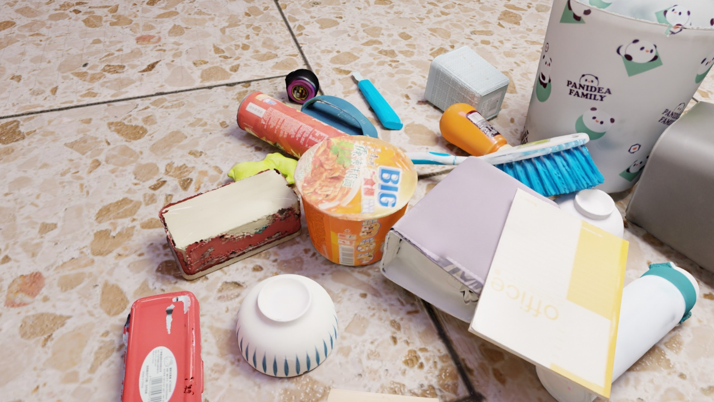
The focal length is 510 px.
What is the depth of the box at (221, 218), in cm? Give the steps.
Opposite edges: (170, 248), (298, 196)
True size ≈ 17.9 cm
Apparent size = √((298 - 170)² + (248 - 196)²) = 138 px
Depth = focal length · true size / apparent size = 510 · 17.9 / 138 = 66.2 cm
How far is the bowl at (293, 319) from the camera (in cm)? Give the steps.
Opposite edges: (286, 274), (286, 377)
True size ≈ 11.5 cm
Apparent size = 377 - 274 = 103 px
Depth = focal length · true size / apparent size = 510 · 11.5 / 103 = 56.9 cm
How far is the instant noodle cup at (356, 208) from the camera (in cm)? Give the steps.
Opposite edges: (355, 135), (355, 265)
True size ≈ 16.8 cm
Apparent size = 265 - 135 = 130 px
Depth = focal length · true size / apparent size = 510 · 16.8 / 130 = 65.9 cm
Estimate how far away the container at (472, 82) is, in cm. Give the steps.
Opposite edges: (428, 73), (507, 89)
True size ≈ 13.8 cm
Apparent size = √((507 - 428)² + (89 - 73)²) = 81 px
Depth = focal length · true size / apparent size = 510 · 13.8 / 81 = 86.9 cm
